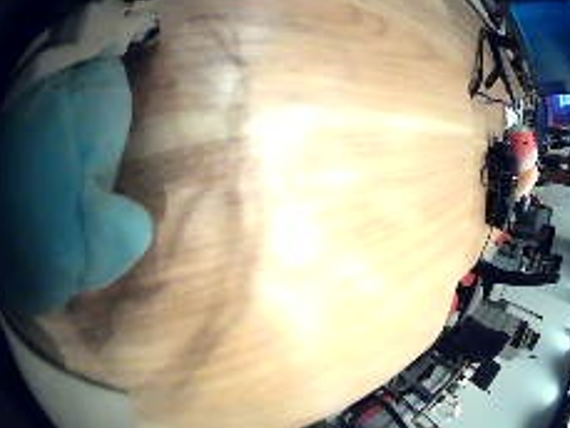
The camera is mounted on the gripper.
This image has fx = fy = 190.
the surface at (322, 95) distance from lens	8 centimeters
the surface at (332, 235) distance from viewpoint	10 centimeters
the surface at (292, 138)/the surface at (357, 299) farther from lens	The surface at (357, 299)
